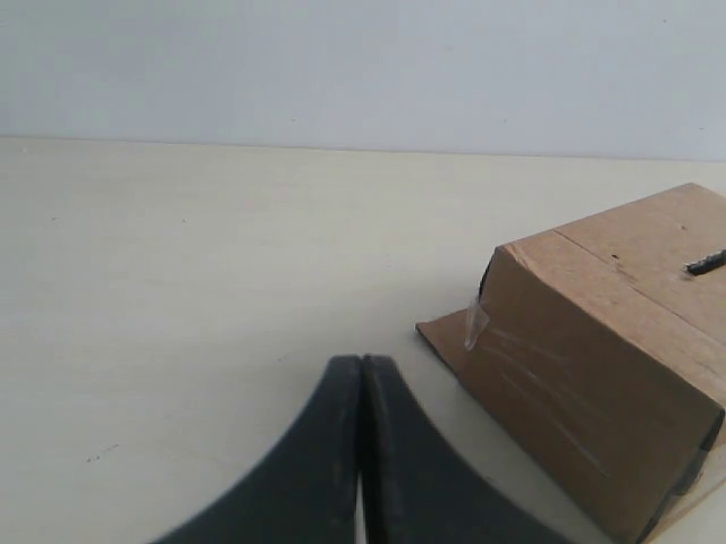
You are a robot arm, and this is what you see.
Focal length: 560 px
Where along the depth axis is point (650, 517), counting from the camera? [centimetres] 26.3 centimetres
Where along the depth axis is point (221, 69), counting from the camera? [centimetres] 61.0 centimetres
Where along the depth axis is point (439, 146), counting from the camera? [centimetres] 68.3 centimetres
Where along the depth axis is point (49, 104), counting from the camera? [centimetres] 62.3 centimetres
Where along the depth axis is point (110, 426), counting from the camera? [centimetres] 32.3 centimetres
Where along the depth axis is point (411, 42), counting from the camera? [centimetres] 60.4 centimetres
